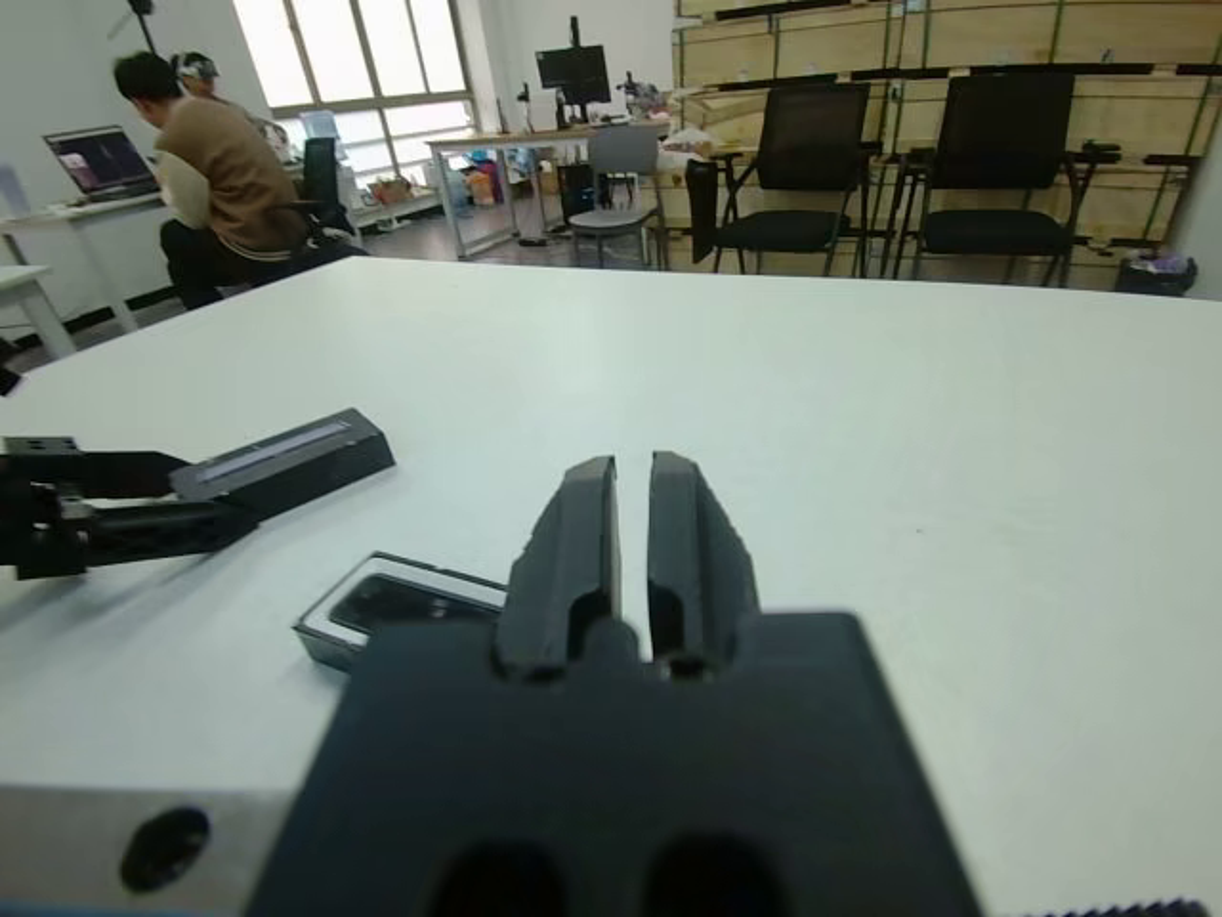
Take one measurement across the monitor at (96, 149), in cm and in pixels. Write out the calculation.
True size ~ 22.0 cm
Edges: (92, 128), (104, 188)
Size in pixels = sqrt((104 - 92)**2 + (188 - 128)**2) = 61 px
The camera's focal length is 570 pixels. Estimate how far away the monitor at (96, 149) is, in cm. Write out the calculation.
Depth = focal length * true size / size in pixels = 570 * 22.0 / 61 = 205.6 cm
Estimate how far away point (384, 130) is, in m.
4.366
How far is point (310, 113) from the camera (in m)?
3.821
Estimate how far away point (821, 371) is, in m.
0.445
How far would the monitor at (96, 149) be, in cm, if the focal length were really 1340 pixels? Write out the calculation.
Depth = focal length * true size / size in pixels = 1340 * 22.0 / 61 = 483.3 cm
